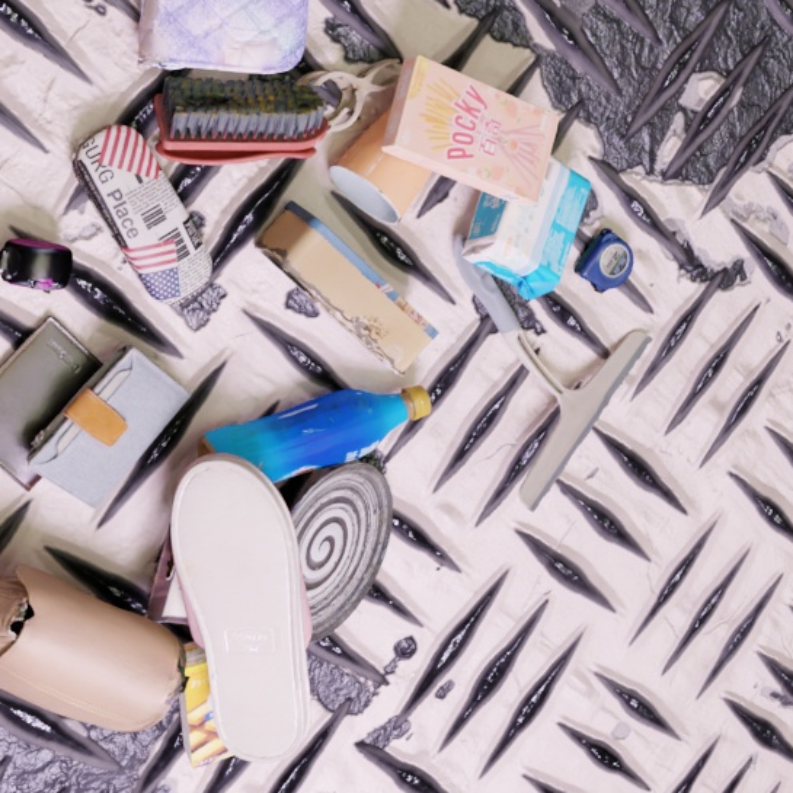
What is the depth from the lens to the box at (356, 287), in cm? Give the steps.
Edges: (271, 218), (420, 354)
True span across the line of sight ≈ 17.8 cm
Span in the image = sqrt((420 - 271)^2 + (354 - 218)^2) = 202 px
Focal length ≈ 1340 px
Distance = focal length * true span / span in the image = 1340 * 17.8 / 202 = 118.1 cm
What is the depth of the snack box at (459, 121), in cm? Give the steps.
Edges: (393, 99), (548, 166)
True span across the line of sight ≈ 14.7 cm
Span in the image = sqrt((548 - 393)^2 + (166 - 99)^2) = 169 px
Distance = focal length * true span / span in the image = 1340 * 14.7 / 169 = 116.6 cm
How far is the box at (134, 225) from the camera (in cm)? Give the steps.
Edges: (98, 131), (195, 294)
True span across the line of sight ≈ 15.9 cm
Span in the image = sqrt((195 - 98)^2 + (294 - 131)^2) = 190 px
Distance = focal length * true span / span in the image = 1340 * 15.9 / 190 = 112.1 cm
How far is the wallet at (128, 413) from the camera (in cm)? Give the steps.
Edges: (159, 366), (58, 488)
True span across the line of sight ≈ 13.2 cm
Span in the image = sqrt((159 - 58)^2 + (488 - 366)^2) = 158 px
Distance = focal length * true span / span in the image = 1340 * 13.2 / 158 = 111.9 cm
